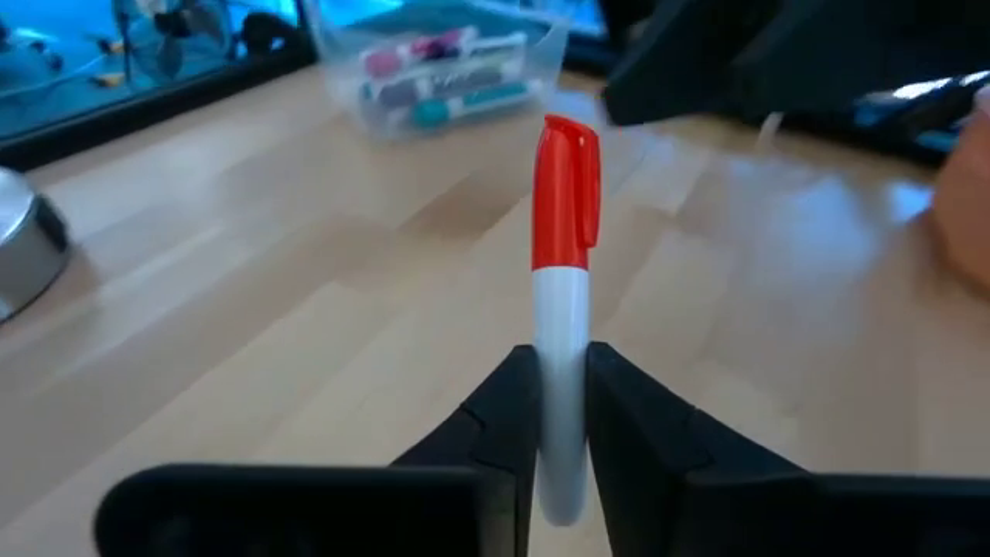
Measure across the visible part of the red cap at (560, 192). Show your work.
Actual size ~ 1.4 cm
Endpoints: (534, 192), (599, 192)
Size in pixels = 599 - 534 = 65 px
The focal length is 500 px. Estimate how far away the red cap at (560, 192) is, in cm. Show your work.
Depth = focal length * actual size / size in pixels = 500 * 1.4 / 65 = 10.8 cm
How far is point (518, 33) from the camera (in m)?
0.453
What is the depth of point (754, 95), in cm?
10.9
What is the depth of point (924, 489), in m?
0.034
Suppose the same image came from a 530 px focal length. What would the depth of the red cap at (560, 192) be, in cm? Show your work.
Depth = focal length * actual size / size in pixels = 530 * 1.4 / 65 = 11.4 cm
